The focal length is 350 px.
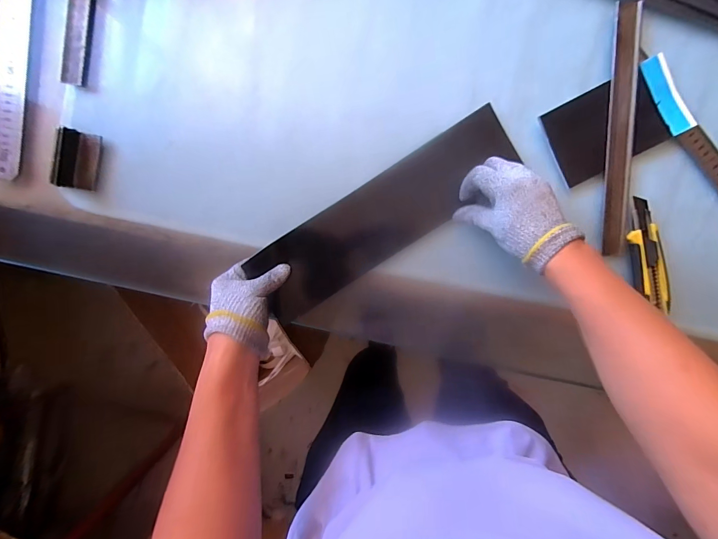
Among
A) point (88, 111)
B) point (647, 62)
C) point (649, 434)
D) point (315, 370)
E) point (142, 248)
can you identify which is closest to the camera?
point (649, 434)

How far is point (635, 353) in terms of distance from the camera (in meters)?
0.293

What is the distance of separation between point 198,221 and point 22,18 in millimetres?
347

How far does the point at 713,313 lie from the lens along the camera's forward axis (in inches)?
17.63

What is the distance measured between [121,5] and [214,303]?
1.338ft

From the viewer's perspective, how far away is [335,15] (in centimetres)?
43.8

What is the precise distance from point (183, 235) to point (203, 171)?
86 millimetres

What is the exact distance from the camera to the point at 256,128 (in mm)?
449

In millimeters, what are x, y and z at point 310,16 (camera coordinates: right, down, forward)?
(-61, -319, 439)

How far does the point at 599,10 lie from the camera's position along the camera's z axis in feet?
1.352

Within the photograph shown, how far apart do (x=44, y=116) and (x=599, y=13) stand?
711 millimetres

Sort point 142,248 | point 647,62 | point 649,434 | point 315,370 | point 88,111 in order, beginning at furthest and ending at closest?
point 315,370 → point 142,248 → point 88,111 → point 647,62 → point 649,434

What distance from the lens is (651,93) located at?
415mm

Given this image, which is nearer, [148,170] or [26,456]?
[148,170]

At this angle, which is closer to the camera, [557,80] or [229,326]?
[229,326]

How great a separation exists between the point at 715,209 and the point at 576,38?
0.897 ft

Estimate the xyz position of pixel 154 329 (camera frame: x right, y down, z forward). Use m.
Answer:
(-0.496, 0.145, 0.858)

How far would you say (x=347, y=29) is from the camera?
439mm

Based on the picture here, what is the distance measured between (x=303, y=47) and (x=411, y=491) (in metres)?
0.515

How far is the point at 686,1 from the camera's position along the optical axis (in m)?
0.398

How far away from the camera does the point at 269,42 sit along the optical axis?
0.441 metres

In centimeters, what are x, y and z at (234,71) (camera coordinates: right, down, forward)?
(-15.8, -25.1, 44.5)

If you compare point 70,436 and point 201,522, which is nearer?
point 201,522
